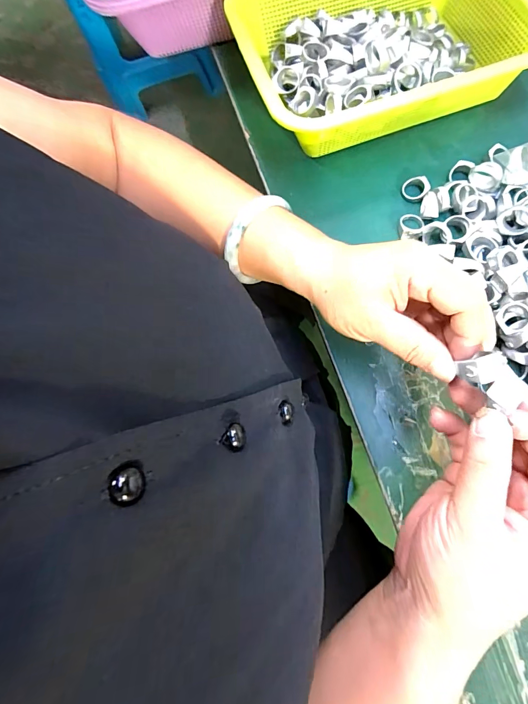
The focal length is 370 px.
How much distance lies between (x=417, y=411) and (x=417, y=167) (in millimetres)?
226

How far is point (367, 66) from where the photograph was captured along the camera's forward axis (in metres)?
0.267

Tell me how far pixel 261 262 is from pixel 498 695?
0.297 meters

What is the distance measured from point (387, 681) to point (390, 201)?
32.0 centimetres

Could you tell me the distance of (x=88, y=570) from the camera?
129 millimetres

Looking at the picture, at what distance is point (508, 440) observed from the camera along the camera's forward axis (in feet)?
0.584

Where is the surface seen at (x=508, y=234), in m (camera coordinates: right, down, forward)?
(0.205, -0.100, 0.269)

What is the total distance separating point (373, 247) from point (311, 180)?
165 millimetres

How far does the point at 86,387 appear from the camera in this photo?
145 millimetres

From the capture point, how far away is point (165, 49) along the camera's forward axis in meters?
0.365

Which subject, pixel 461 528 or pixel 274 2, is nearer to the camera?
pixel 461 528

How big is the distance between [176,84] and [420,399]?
4.458 ft

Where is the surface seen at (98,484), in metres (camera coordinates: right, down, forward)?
(-0.046, 0.035, 0.131)

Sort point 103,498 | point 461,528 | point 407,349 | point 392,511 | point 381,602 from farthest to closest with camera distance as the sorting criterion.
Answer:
point 392,511, point 381,602, point 407,349, point 461,528, point 103,498

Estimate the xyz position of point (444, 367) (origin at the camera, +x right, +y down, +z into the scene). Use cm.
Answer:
(10.1, 0.5, 19.9)

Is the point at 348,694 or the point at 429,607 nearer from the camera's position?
the point at 429,607

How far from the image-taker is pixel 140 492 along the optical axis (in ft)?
0.452

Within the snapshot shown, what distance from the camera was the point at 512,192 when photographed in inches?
10.96

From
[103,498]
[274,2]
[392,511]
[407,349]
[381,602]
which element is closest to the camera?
[103,498]

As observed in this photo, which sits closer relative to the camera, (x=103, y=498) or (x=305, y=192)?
(x=103, y=498)

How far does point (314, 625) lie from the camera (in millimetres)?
202

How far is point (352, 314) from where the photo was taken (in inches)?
8.39

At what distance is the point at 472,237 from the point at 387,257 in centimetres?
12.4
